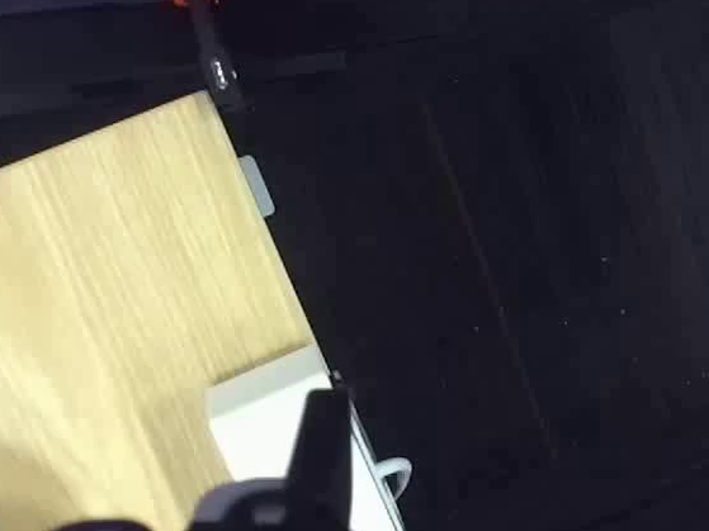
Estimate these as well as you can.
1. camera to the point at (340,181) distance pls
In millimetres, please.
1304
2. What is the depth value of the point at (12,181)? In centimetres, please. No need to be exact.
59
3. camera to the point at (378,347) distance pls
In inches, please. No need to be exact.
52
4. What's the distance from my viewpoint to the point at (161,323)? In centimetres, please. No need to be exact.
60
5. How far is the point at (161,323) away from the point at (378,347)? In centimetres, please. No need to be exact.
74
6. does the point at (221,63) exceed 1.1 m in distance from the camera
No.
